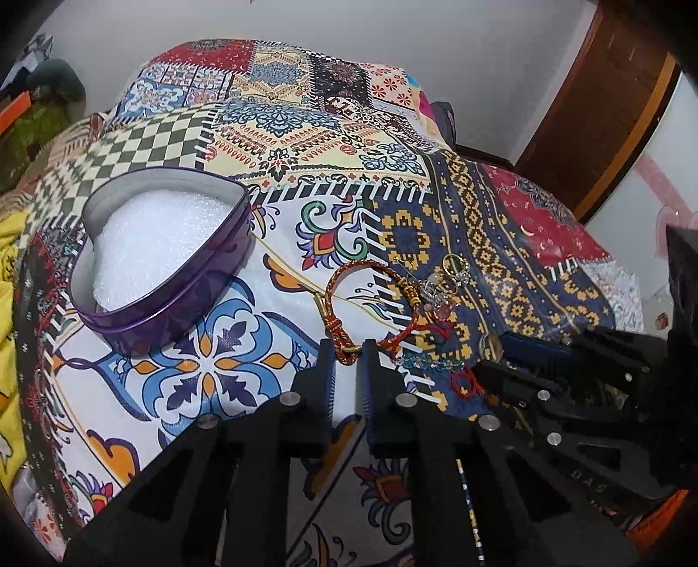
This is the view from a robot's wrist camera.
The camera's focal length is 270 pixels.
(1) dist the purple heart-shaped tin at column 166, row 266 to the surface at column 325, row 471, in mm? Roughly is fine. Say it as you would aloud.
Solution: One hundred nine millimetres.
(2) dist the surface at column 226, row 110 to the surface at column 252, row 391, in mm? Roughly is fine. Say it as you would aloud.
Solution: Two hundred twenty-seven millimetres.
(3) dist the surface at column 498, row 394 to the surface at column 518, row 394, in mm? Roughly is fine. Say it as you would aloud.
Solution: Fourteen millimetres.
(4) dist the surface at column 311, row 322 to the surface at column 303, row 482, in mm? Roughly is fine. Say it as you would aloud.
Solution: Seventy-six millimetres.
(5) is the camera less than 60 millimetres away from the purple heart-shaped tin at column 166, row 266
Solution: No.
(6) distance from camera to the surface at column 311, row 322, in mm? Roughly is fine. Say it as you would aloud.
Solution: One hundred twenty-nine millimetres.
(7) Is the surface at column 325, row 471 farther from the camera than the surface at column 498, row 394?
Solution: No.
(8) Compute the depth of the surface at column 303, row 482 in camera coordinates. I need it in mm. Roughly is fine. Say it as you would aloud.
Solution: Eighty-five millimetres.
